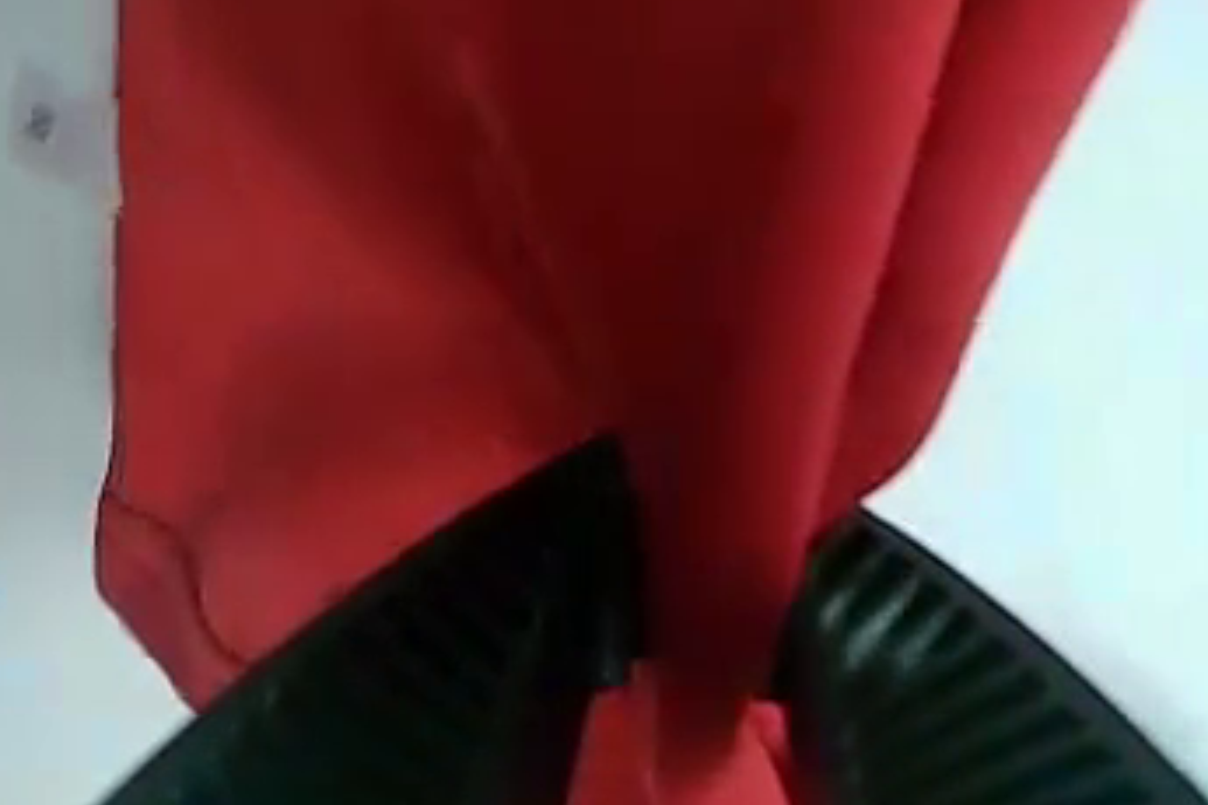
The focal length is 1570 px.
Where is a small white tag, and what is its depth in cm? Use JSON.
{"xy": [61, 127], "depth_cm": 26.5}
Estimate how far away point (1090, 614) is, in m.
0.34
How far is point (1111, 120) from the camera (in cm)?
33.3
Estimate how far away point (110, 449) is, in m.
0.27
